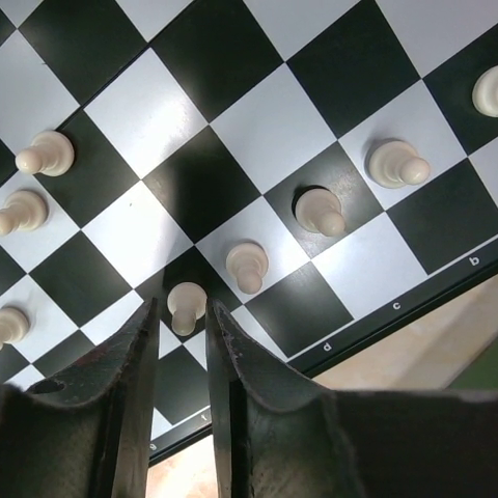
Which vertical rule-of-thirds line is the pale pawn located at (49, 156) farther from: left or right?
Right
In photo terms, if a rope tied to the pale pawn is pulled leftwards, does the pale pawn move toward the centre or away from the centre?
Away from the centre
